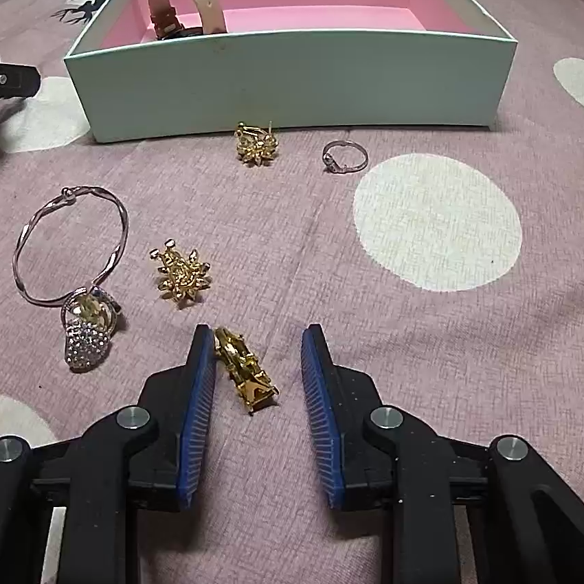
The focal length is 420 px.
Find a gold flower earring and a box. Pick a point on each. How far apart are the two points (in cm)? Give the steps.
Gold flower earring: at (182, 275), depth ≈ 13.8 cm
Box: at (292, 88), depth ≈ 17.1 cm
Gap across the image ≈ 8.4 cm
Depth gap = 17.1 - 13.8 = 3.3 cm
Straight-line distance = √(gap across the image² + depth gap²) = √(8.4² + 3.3²) = 9.0 cm
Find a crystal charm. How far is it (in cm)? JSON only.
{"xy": [88, 345], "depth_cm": 11.9}
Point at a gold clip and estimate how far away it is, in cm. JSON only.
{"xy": [245, 367], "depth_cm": 11.5}
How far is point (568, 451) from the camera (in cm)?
8.7
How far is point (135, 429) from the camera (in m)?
0.073
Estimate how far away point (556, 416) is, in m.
0.096
